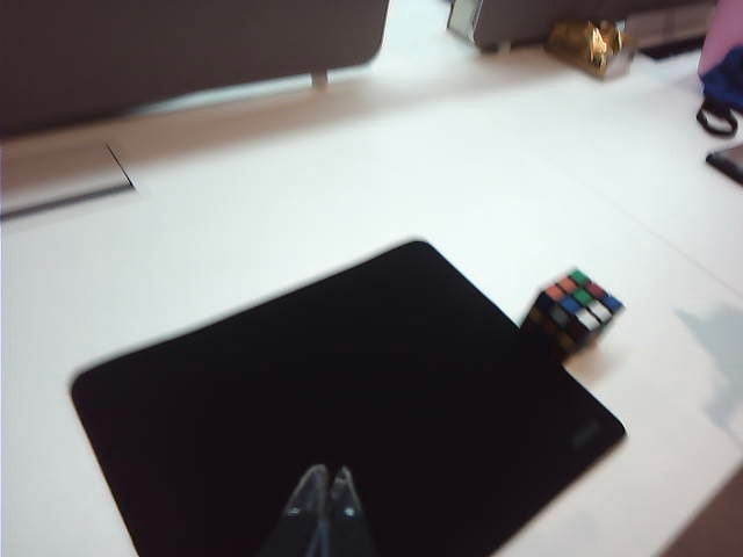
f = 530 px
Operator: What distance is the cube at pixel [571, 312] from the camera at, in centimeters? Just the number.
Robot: 46.3
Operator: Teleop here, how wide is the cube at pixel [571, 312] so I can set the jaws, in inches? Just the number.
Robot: 3.1
